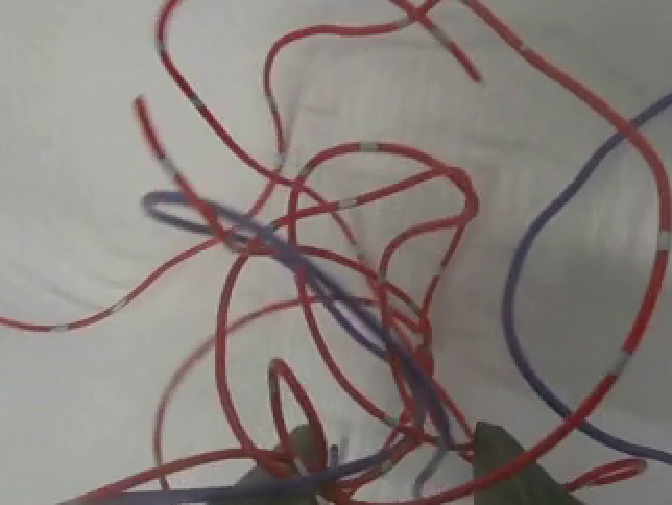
In this image, the depth of the spot at pixel x=270, y=295 is roughly 18.5 centimetres.
Comparing how far the spot at pixel x=67, y=470 and the spot at pixel x=464, y=443 are from the camera, the farther is the spot at pixel x=67, y=470.
From the lens, the spot at pixel x=78, y=478 is about 21.5 centimetres away.
Relative to the camera, the spot at pixel x=297, y=34 sits at a depth of 17.9 centimetres.
The spot at pixel x=170, y=193 appears at a camera distance of 19.6 centimetres.
The distance between the lens and the spot at pixel x=38, y=234 is 21.5 centimetres.
